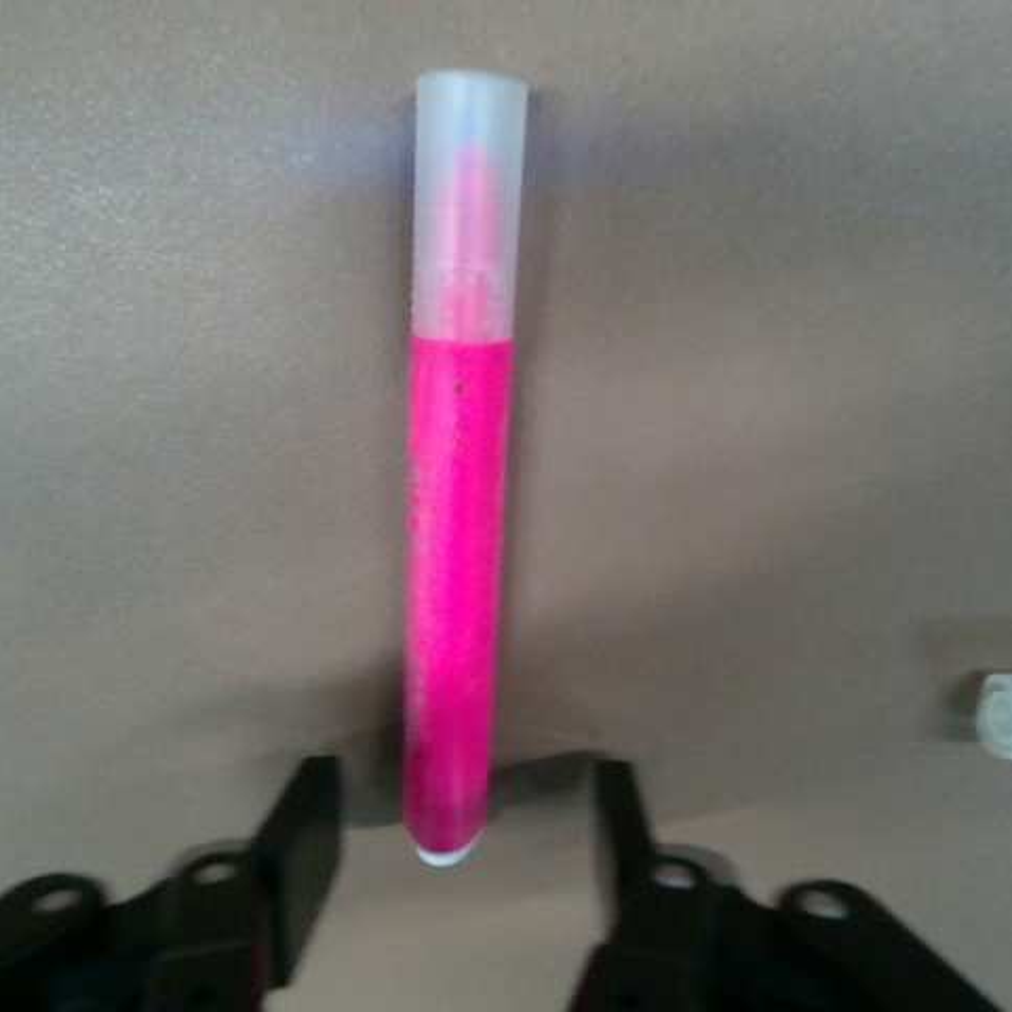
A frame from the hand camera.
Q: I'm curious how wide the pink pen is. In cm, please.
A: The span of the pink pen from edge to edge is 1.5 cm.
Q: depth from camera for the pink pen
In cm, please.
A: The scene depth at the pink pen is 10.9 cm.
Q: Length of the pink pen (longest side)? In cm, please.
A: In the real world, the longest dimension of the pink pen is about 13.1 cm.
